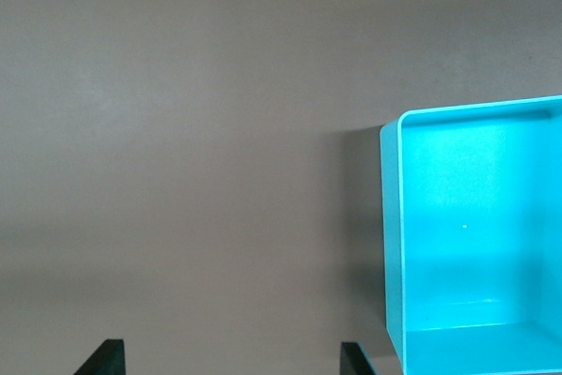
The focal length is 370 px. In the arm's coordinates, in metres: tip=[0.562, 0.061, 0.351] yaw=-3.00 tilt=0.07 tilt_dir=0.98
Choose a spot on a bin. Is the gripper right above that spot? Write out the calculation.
Bin: at (392, 223)
Spot straight below the gripper: (260, 215)
Error right in the image ≈ 0.164 m
Error up in the image ≈ 0.000 m
Image right, in the arm's axes = (cos(yaw), sin(yaw)) = (cos(-3.00), sin(-3.00)) = (-0.990, -0.141)
Image up, in the arm's axes = (-sin(yaw), cos(yaw)) = (0.141, -0.990)
Move = error right * image right + error up * image up = 0.164 * (-0.990, -0.141) + 0.000 * (0.141, -0.990) = (-0.162, -0.023) m
Target = tip + move = (0.562, 0.061) + (-0.162, -0.023) = (0.400, 0.038) m
Length of the move = sqrt((-0.162)^2 + (-0.023)^2) = 0.164 m
Lined up (within 0.02 m)? 0.164 >= 0.02, so no
